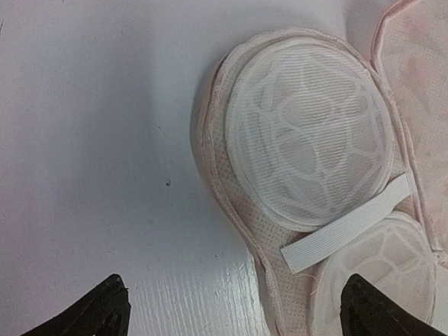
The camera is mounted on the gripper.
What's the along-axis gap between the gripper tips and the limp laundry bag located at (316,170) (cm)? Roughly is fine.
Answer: 11 cm
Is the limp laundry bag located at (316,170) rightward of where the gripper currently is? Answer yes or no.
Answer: yes
